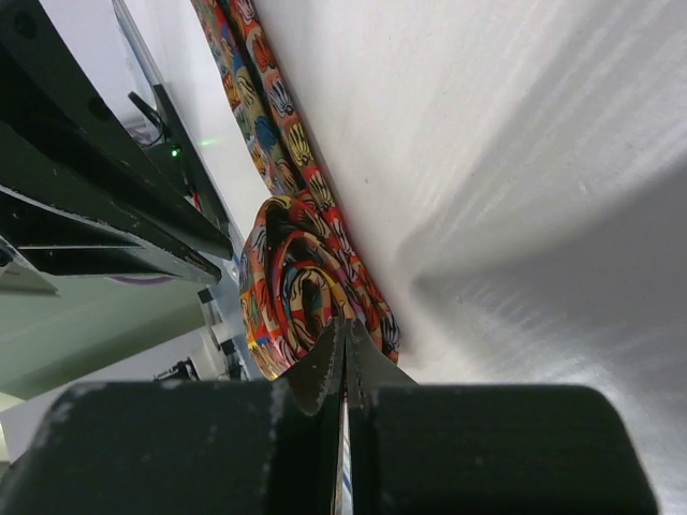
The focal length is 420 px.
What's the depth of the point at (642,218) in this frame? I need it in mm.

Roughly 77 millimetres from the viewpoint.

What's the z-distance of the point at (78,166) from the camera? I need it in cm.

About 16 centimetres from the camera.

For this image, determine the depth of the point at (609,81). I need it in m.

It's 0.07 metres away.

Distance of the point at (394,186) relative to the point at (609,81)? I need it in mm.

74 millimetres

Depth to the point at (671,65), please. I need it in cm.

Roughly 6 centimetres from the viewpoint.

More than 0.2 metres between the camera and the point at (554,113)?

No

